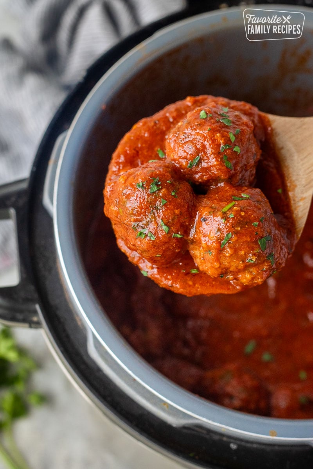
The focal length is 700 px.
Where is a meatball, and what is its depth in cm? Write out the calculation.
Pixel: (151, 211)
Opposite edges: (136, 168), (169, 262)
Size in the image = √((169 - 136)² + (262 - 168)²) = 100 px
Physical size ≈ 4.0 cm
Depth = focal length · physical size / size in the image = 700 · 4.0 / 100 = 28.0 cm
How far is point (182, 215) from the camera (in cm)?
27.7
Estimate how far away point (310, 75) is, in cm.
37.6
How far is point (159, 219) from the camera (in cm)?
27.6
